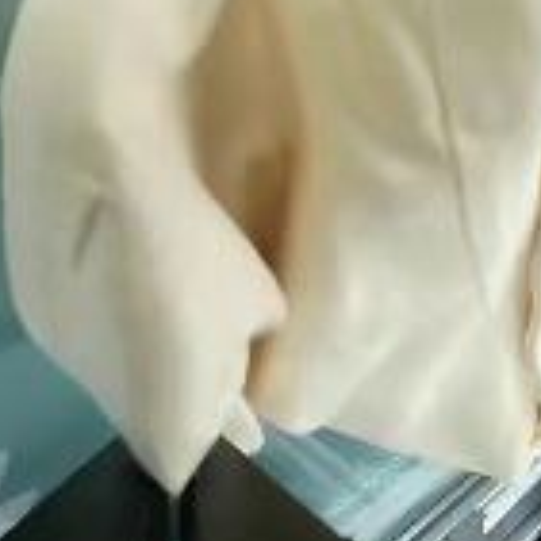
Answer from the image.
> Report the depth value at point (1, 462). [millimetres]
195
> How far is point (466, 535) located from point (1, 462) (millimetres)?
309
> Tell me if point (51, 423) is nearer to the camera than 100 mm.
No.
